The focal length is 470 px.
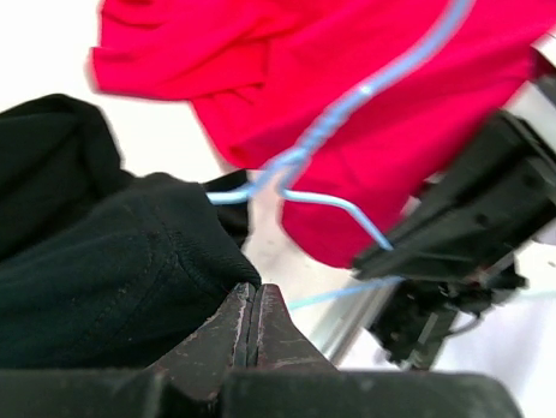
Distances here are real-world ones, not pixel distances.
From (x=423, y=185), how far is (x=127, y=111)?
0.327 meters

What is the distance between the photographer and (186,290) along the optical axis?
193 millimetres

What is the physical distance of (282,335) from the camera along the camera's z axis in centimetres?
9.7

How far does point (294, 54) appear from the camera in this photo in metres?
0.566

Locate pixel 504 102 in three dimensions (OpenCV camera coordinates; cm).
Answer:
(14.2, -6.6, 29.9)

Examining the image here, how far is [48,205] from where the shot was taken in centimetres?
40.2

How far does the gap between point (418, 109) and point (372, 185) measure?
64mm

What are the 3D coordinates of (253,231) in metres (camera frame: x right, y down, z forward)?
(-0.028, 0.026, 0.541)

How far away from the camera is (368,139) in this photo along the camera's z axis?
0.374 metres

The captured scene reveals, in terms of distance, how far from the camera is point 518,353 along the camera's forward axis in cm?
71.2

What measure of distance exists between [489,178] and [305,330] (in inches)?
12.28

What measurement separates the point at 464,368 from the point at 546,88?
0.495 m

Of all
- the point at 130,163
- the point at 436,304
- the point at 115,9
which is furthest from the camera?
the point at 436,304

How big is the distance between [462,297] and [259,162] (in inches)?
11.15

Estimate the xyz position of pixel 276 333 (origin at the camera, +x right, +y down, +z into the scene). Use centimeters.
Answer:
(0.0, 2.6, 9.8)

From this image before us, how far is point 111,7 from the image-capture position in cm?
53.0

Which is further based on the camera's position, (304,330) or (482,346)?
(482,346)

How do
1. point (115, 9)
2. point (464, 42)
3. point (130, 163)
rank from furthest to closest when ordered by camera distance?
point (115, 9), point (130, 163), point (464, 42)

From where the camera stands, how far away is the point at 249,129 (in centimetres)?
53.7

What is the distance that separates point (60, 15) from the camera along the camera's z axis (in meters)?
0.509

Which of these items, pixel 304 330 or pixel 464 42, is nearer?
pixel 464 42

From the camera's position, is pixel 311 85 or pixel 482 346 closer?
pixel 311 85

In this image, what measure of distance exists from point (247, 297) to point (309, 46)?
46.9 cm
